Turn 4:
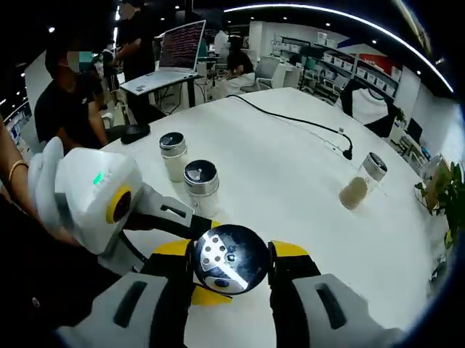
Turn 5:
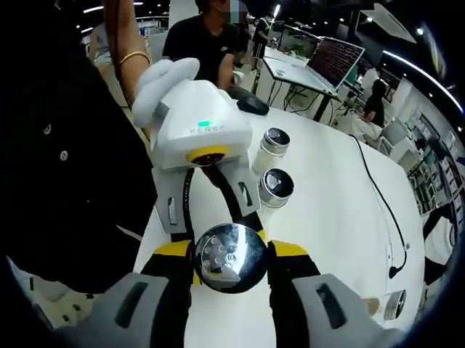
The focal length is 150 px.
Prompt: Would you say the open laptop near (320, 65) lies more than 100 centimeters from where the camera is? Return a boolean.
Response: false

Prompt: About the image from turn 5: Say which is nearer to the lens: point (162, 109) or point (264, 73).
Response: point (162, 109)

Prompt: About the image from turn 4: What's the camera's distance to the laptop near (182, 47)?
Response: 46.8 centimeters

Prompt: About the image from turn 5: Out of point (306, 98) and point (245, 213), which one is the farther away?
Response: point (306, 98)

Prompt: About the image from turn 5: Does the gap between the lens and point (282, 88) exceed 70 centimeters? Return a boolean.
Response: true

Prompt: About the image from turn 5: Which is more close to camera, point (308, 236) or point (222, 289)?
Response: point (222, 289)

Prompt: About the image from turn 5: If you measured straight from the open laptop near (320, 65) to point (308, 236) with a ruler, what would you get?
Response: 71.9 centimeters

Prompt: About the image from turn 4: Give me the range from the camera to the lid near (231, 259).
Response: 9.7 centimeters

